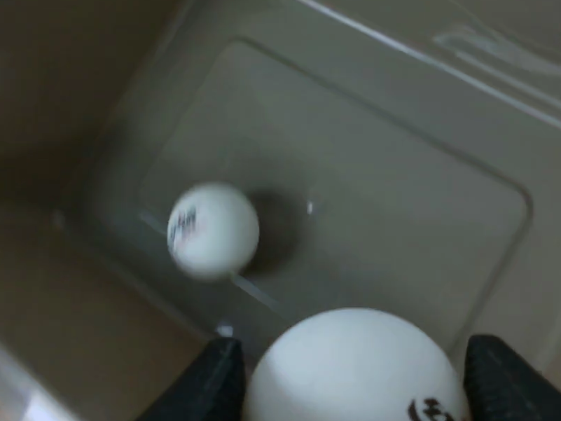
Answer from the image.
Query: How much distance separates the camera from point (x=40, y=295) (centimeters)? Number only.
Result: 27.0
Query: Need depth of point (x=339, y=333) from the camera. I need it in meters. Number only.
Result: 0.103
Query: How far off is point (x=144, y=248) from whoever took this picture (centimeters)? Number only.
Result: 30.7
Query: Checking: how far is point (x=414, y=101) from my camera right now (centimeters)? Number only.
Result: 27.8
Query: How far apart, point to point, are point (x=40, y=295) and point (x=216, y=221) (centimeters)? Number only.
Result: 7.7
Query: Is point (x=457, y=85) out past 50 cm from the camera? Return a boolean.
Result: False
